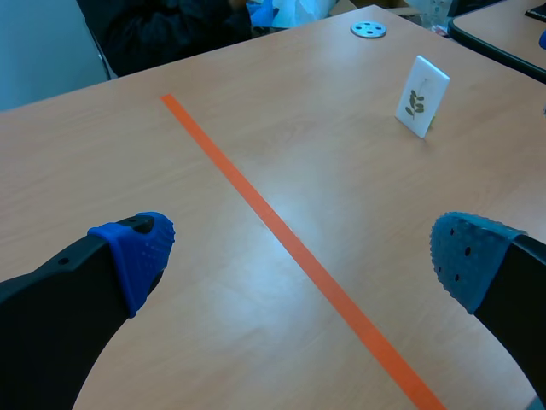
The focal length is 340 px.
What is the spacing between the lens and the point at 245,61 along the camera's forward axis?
0.569 m

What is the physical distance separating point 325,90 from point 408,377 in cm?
41.0

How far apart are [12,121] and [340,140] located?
471 millimetres

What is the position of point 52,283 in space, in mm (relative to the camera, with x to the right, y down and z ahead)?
(-46, 15, 68)

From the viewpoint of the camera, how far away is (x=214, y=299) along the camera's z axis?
32.8 centimetres

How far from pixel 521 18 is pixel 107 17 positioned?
899 millimetres

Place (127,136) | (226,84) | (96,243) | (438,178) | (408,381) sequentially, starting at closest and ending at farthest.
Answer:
(96,243)
(408,381)
(438,178)
(127,136)
(226,84)

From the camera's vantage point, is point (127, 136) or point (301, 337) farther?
point (127, 136)

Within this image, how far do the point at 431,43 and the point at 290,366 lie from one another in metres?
0.636

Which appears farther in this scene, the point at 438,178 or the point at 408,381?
the point at 438,178

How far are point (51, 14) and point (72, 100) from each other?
0.530m

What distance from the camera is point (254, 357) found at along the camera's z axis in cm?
29.7

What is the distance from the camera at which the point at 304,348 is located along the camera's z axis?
303 millimetres

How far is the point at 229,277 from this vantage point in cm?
34.2

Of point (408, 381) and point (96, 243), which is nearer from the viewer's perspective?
point (96, 243)

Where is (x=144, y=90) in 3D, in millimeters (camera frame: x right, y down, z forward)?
(-206, -190, 523)

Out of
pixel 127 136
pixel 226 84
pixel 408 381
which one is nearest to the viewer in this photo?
pixel 408 381

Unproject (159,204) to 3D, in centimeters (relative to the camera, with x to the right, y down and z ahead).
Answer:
(-13.6, -0.8, 39.4)

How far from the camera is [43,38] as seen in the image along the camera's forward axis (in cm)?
86.2

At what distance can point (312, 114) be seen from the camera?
491 mm

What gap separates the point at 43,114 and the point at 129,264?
52.4 cm

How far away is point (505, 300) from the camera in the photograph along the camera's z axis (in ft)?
0.274

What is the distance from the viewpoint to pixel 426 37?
0.649 m
